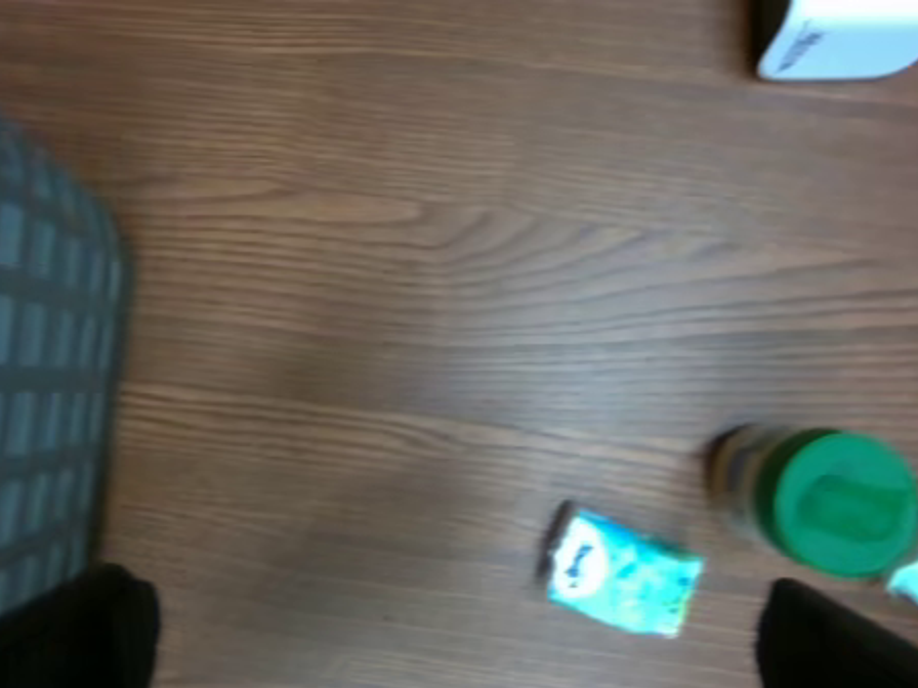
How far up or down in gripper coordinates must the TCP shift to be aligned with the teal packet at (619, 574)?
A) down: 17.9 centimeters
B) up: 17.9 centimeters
A)
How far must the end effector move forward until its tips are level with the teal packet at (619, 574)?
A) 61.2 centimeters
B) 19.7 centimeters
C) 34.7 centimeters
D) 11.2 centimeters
B)
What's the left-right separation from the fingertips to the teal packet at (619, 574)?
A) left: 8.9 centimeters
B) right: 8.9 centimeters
B)
